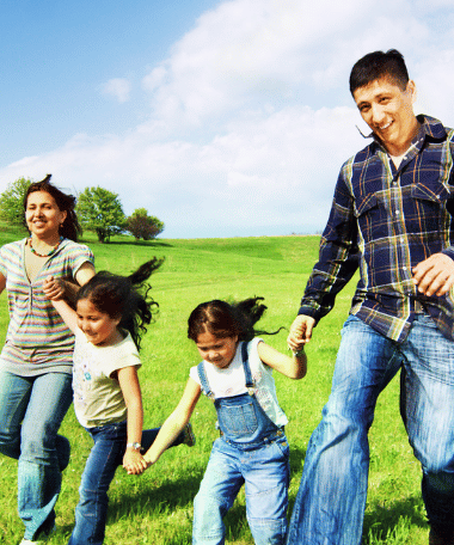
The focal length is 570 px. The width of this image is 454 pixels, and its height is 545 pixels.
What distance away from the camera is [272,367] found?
400cm

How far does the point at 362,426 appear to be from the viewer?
317 centimetres

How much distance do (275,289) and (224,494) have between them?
81.6 ft

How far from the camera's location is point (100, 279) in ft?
14.5

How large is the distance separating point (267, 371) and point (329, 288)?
2.44ft

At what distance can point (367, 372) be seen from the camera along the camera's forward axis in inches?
129

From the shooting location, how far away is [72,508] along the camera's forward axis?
499 centimetres

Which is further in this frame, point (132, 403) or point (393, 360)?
point (132, 403)

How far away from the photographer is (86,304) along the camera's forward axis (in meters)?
4.20

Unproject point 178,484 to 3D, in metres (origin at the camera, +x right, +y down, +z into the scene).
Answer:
(-0.46, 2.02, 5.41)

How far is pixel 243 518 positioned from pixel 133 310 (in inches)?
76.6

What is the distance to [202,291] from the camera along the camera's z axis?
2910cm

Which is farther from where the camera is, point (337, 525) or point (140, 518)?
point (140, 518)

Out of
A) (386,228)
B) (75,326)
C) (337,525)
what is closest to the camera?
(337,525)

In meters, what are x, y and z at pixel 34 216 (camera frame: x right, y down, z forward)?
(-1.65, -0.48, 4.87)

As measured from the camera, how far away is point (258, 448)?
12.9 feet

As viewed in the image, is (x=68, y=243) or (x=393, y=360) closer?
(x=393, y=360)

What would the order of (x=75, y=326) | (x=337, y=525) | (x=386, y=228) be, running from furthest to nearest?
(x=75, y=326) > (x=386, y=228) > (x=337, y=525)

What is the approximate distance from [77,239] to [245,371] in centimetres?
235

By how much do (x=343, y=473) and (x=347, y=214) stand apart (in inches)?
68.3

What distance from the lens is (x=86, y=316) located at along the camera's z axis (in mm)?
4197

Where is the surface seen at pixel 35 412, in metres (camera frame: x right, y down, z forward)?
(-1.48, 1.08, 4.38)

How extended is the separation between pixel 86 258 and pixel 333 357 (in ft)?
24.5
